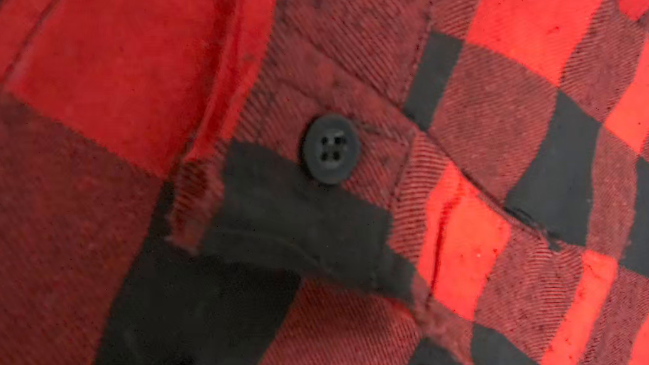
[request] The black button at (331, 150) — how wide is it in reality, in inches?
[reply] 0.5 in
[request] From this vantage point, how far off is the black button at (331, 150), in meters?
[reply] 0.087 m
